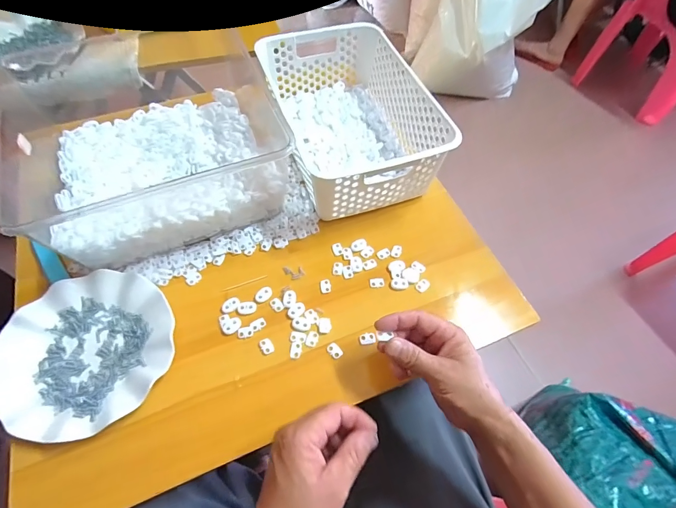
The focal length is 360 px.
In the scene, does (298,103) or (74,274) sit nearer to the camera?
(74,274)

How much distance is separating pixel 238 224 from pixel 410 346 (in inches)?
10.83

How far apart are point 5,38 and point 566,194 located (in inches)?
73.48

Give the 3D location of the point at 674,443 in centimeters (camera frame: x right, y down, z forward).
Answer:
(55.4, 31.1, 60.0)

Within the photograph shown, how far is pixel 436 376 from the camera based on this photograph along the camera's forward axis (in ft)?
1.109

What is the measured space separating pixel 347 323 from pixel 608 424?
21.05 inches

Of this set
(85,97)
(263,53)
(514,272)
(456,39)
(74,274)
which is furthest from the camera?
(514,272)

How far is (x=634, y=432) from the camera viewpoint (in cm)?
62.0

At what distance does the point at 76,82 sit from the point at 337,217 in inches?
23.06

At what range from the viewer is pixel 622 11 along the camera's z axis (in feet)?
4.408

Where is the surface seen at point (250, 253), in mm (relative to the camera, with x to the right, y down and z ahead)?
(-118, 0, 495)

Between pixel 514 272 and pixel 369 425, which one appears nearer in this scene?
pixel 369 425

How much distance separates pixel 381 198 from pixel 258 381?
0.930 ft

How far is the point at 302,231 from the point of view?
0.515 m

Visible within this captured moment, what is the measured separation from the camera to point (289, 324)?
0.445 metres

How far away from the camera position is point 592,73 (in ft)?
6.093

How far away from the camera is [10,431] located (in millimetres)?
353

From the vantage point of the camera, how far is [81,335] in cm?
42.6

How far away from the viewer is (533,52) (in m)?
1.649

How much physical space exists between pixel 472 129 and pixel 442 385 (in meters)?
1.579

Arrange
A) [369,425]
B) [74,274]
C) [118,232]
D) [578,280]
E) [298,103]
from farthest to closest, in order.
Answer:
1. [578,280]
2. [298,103]
3. [74,274]
4. [118,232]
5. [369,425]

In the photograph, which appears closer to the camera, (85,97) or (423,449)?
(423,449)

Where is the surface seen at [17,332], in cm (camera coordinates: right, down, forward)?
(-36.1, 8.8, 41.0)
